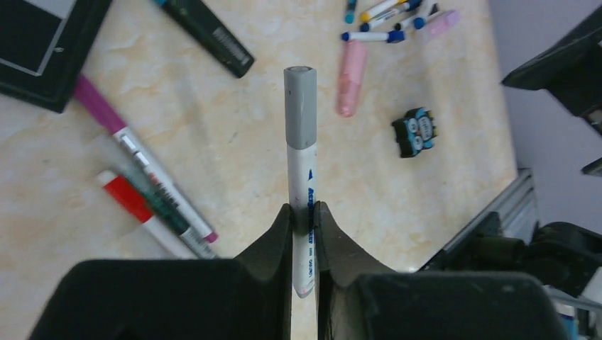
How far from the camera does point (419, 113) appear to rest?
0.388 m

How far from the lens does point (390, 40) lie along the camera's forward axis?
375 mm

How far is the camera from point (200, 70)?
0.237m

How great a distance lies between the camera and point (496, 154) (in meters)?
0.571

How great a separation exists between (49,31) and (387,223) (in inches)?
13.50

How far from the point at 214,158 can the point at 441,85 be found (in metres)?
0.371

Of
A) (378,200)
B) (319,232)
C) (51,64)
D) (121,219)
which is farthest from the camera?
(378,200)

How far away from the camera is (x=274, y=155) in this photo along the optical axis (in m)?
0.275

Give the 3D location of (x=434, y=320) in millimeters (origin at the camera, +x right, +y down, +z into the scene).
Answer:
(13, 15, 31)

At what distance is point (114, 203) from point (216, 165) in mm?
74

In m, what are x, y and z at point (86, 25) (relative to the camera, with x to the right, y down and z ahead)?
(-0.127, -0.084, 0.176)

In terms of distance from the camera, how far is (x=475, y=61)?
537 mm

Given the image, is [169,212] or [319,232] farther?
[169,212]

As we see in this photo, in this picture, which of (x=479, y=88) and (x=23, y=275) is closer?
(x=23, y=275)

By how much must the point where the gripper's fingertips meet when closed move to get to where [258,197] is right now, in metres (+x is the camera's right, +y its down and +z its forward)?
(-0.041, 0.004, 0.114)

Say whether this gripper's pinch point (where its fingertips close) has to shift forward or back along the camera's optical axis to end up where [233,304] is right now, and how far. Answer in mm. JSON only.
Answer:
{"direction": "back", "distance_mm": 112}

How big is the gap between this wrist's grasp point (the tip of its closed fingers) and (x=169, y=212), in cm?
11.4

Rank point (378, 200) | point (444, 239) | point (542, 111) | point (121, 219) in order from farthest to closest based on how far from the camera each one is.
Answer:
point (542, 111)
point (444, 239)
point (378, 200)
point (121, 219)

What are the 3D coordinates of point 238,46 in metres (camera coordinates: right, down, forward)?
(-0.053, -0.099, 0.243)

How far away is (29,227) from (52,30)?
0.111m

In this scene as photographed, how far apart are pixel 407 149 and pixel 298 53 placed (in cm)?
18.0

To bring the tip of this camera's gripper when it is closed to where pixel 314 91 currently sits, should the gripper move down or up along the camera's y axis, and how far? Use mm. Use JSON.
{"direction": "up", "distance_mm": 49}

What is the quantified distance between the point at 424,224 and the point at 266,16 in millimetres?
322

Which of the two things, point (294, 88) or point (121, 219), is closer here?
point (294, 88)

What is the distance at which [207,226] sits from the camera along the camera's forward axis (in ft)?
0.738

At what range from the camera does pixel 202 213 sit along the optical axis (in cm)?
23.4

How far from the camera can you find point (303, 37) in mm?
301
